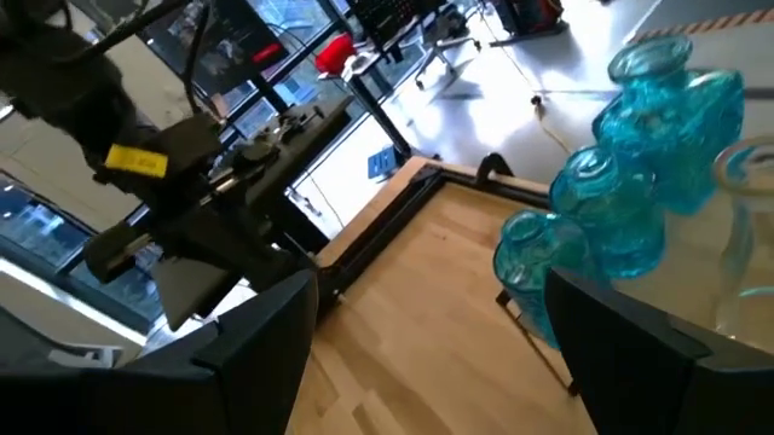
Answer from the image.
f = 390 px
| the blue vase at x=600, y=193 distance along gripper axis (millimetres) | 146 |
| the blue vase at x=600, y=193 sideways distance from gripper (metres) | 0.122 right |
